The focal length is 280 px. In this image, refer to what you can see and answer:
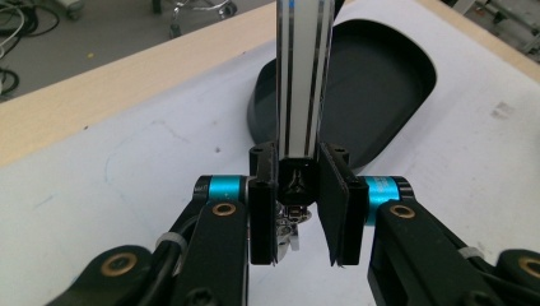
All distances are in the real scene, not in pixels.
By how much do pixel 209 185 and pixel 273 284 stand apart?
0.17m

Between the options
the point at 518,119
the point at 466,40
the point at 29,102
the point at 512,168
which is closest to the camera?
the point at 29,102

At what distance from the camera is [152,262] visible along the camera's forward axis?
5.4cm

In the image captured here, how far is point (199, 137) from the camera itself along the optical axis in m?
0.27

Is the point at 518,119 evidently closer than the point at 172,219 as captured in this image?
No

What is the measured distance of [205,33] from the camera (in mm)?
381

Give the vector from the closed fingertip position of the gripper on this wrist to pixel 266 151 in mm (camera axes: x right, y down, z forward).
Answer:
(-11, -7, -11)

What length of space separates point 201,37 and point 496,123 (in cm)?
44.4

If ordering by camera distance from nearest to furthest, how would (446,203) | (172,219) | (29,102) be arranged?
(172,219), (29,102), (446,203)

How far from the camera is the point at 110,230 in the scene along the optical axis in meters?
0.21

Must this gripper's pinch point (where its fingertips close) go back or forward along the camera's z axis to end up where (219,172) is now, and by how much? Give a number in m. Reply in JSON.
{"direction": "forward", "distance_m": 0.146}

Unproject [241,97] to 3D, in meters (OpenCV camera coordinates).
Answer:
(-0.031, -0.062, 0.312)

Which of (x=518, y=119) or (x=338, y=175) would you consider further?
(x=518, y=119)

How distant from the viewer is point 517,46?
211.6cm

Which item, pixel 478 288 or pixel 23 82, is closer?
pixel 478 288

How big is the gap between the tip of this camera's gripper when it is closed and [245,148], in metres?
0.17

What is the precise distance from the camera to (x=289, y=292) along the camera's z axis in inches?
8.61

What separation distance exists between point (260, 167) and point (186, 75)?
275mm

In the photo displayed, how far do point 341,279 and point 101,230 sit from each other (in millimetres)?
199

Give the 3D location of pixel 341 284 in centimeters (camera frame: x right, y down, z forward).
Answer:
(6.2, 11.2, 23.1)

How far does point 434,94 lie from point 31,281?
1.627ft

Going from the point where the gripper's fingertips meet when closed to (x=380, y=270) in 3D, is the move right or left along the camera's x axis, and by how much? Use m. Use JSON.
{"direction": "right", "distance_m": 0.018}

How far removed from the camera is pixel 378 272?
0.236ft

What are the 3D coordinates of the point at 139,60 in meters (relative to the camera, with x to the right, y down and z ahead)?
(-0.153, -0.109, 0.324)

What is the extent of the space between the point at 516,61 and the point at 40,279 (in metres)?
0.79

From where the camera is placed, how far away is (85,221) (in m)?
0.21

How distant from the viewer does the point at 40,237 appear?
0.20m
